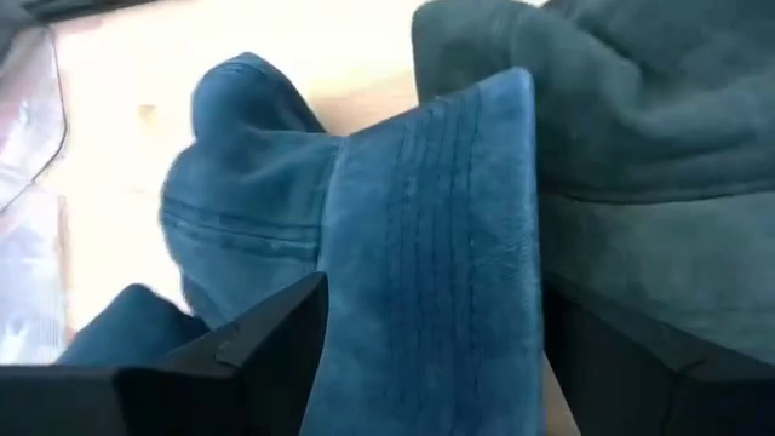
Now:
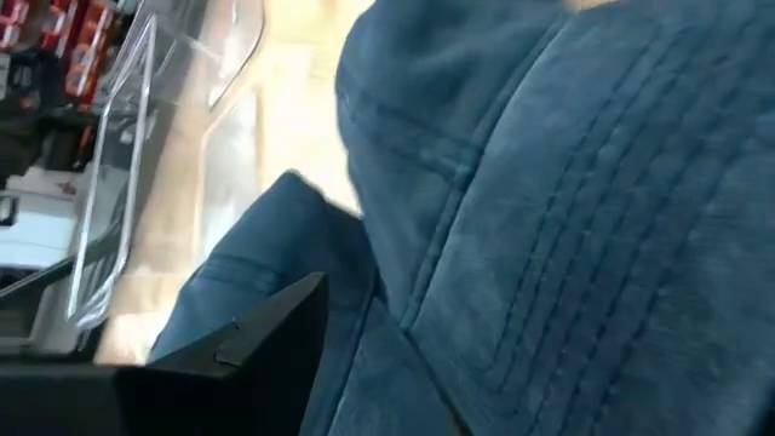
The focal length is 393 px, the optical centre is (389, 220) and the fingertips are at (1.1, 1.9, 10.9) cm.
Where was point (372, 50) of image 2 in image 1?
[201, 176]
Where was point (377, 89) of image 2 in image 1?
[215, 203]
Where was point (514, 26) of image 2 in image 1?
[311, 146]
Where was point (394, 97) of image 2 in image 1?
[233, 206]
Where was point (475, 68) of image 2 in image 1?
[295, 174]
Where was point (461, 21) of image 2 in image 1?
[271, 147]
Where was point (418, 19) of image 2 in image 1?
[235, 149]
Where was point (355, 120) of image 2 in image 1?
[196, 236]
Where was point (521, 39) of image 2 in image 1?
[322, 151]
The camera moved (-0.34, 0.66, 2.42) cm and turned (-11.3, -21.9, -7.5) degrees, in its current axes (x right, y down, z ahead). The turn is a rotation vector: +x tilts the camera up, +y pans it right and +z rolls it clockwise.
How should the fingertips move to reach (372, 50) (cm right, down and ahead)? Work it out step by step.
Same point in image 1: (201, 176)
Lens distortion: small
Corrected for the turn = (201, 176) rotated by (11.3, 21.9, 7.5) degrees = (371, 89)
Disparity in y = 89 - 50 = 39 px
Pixels from centre = 89 - 220 = -131 px
Depth = (focal length · move down - pixels from centre · move ahead) / disparity = (393 · 0.66 - (-131) · 2.42) / 39 = (259.38 - (-317.02)) / 39 = 576.4 / 39 = 14.8 cm
Right of the camera = (x - centre x) · depth / focal length = (372 - 389) · 14.8 / 393 = -0.6 cm
Down from the camera = (y - centre y) · depth / focal length = (50 - 220) · 14.8 / 393 = -6.4 cm
From the fingertips = (right, down, depth) - fingertips = (-0.6, -6.4, 14.8) - (1.1, 1.9, 10.9) = (-1.7, -8.3, 3.9) cm
Between the fingers? no
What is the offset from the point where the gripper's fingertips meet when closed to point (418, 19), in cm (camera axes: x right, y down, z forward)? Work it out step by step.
Same point in image 1: (235, 149)
Lens distortion: small
Corrected for the turn = (235, 149) rotated by (11.3, 21.9, 7.5) degrees = (404, 62)
Disparity in y = 62 - 19 = 43 px
Pixels from centre = 62 - 220 = -158 px
Depth = (focal length · move down - pixels from centre · move ahead) / disparity = (393 · 0.66 - (-158) · 2.42) / 43 = (259.38 - (-382.36)) / 43 = 641.74 / 43 = 14.9 cm
Right of the camera = (x - centre x) · depth / focal length = (418 - 389) · 14.9 / 393 = 1.1 cm
Down from the camera = (y - centre y) · depth / focal length = (19 - 220) · 14.9 / 393 = -7.6 cm
From the fingertips = (right, down, depth) - fingertips = (1.1, -7.6, 14.9) - (1.1, 1.9, 10.9) = (0.0, -9.5, 4.0) cm
Between the fingers? no
